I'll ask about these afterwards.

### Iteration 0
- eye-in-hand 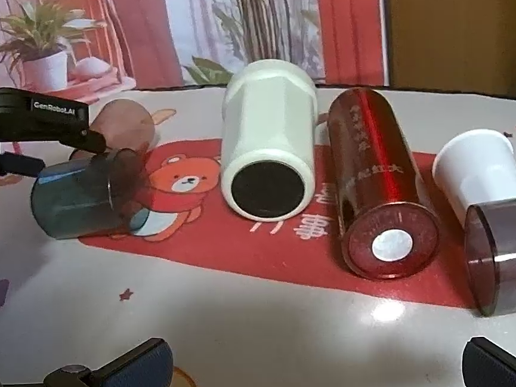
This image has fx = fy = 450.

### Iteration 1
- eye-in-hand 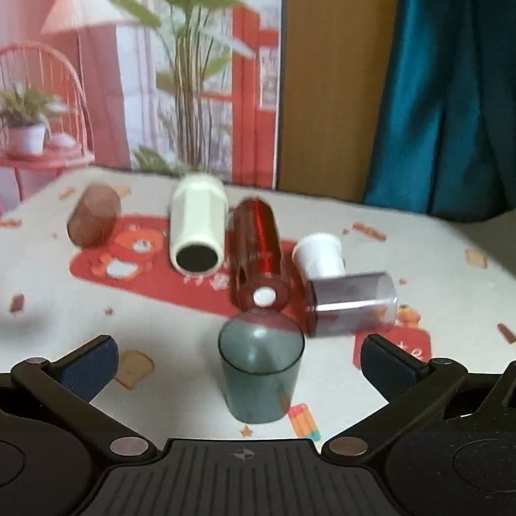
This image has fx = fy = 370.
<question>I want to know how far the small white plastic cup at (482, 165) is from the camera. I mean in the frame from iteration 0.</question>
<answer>It's roughly 28 cm from the lens.</answer>
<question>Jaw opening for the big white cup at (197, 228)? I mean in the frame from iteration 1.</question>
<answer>8 cm wide.</answer>
